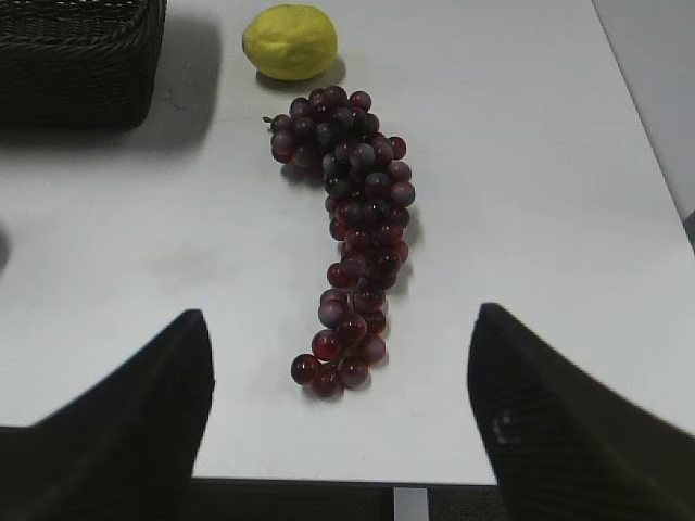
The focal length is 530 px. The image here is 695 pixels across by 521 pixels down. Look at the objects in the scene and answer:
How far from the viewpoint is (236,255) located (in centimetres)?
41.1

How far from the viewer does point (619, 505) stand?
61 mm

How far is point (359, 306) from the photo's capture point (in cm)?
35.2

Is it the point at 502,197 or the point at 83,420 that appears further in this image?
the point at 502,197

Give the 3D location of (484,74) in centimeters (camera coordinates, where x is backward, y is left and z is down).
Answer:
(-54.0, -13.6, -16.8)

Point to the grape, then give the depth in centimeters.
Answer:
[352,227], 37.7 centimeters

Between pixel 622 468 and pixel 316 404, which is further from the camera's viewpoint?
pixel 316 404

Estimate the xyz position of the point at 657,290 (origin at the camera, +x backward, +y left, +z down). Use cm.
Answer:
(-38.7, -22.1, 3.6)

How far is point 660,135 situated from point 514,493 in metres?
0.475

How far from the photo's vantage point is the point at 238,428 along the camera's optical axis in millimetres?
339

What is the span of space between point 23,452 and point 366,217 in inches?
12.14

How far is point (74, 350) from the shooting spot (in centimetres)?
36.7

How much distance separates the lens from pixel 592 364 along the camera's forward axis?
35.4cm

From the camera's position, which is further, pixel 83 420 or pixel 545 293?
pixel 545 293

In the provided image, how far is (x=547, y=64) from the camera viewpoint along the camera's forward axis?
0.545m

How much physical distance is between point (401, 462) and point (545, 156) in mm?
291

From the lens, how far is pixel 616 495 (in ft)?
0.204
